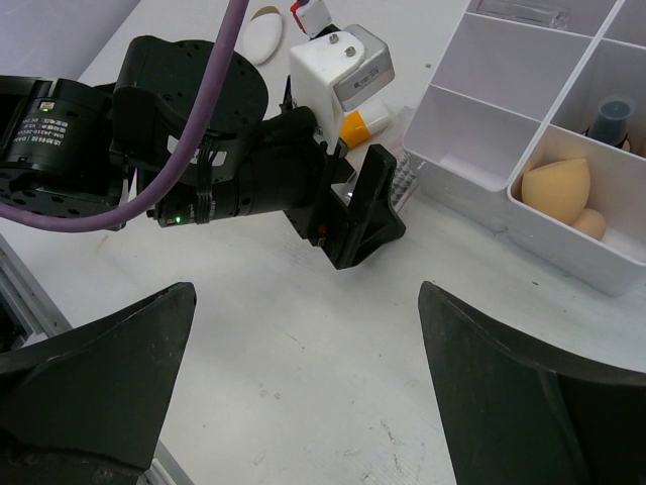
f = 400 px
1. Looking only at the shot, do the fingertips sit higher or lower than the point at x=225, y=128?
lower
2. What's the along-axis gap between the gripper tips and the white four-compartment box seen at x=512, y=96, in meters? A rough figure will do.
0.21 meters
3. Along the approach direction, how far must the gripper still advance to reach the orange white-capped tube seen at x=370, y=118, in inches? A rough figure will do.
11 inches
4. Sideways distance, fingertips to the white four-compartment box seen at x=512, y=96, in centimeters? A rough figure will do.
right by 16 centimeters
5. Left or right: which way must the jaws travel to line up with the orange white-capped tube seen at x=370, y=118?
right
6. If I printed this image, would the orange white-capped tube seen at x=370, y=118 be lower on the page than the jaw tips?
no
